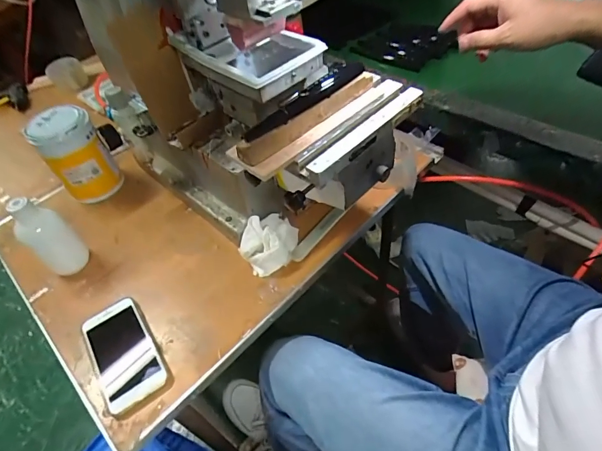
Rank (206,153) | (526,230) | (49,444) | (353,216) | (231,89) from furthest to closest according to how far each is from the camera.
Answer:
(526,230) > (49,444) > (353,216) > (206,153) > (231,89)

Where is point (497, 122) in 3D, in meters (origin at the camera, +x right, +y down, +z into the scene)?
(0.325, -0.170, 0.623)

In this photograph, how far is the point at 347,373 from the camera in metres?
0.500

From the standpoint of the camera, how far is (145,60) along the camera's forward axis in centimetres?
55.4

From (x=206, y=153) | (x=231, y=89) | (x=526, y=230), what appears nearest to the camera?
(x=231, y=89)

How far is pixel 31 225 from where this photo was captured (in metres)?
0.543

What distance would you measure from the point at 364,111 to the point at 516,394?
37.4 centimetres

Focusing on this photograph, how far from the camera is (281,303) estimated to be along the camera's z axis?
1.772 ft

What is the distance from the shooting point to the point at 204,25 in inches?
20.27

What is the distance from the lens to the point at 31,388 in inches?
46.94

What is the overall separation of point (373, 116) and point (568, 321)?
1.269 feet

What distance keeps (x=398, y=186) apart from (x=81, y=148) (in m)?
0.548

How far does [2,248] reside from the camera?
0.663 meters

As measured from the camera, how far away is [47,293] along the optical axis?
59.6 centimetres

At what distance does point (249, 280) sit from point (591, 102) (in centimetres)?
75.3

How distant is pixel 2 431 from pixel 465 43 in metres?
1.539

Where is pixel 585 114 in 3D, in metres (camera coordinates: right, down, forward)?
(0.574, -0.224, 0.761)

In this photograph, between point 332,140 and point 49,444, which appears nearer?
point 332,140

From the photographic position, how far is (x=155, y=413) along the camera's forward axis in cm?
46.2

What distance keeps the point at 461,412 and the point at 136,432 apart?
39.8 cm

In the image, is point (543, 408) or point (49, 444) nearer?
point (543, 408)

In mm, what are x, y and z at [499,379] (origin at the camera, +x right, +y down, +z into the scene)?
(261, 203, 497)

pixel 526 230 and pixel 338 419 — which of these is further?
pixel 526 230
